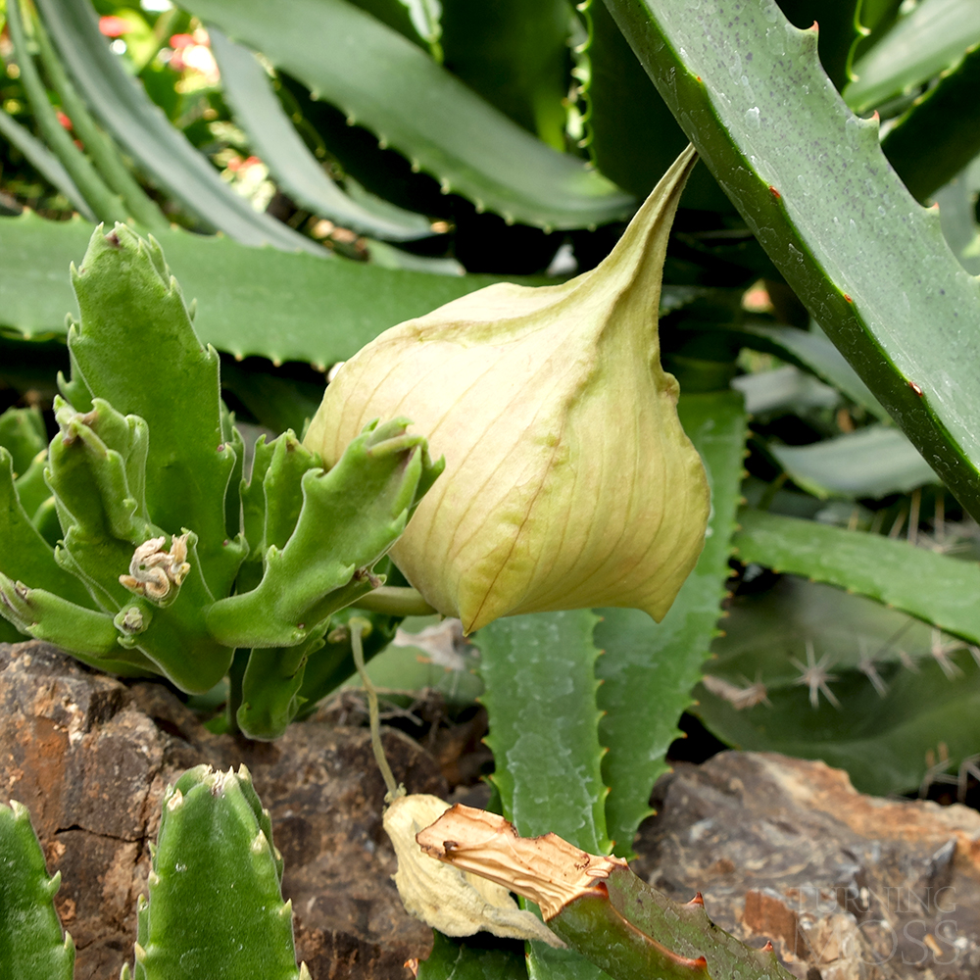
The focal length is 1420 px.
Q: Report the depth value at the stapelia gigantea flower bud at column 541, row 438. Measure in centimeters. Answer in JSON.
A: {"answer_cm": 29.7}
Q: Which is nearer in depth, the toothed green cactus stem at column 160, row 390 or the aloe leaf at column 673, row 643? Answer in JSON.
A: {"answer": "toothed green cactus stem"}
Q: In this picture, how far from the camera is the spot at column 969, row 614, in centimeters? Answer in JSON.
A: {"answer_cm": 44.4}
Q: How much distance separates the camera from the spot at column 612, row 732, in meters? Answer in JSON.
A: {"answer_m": 0.403}
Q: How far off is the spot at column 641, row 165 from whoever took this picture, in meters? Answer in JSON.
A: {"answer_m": 0.466}
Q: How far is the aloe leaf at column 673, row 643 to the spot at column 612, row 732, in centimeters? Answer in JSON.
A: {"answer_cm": 4.2}
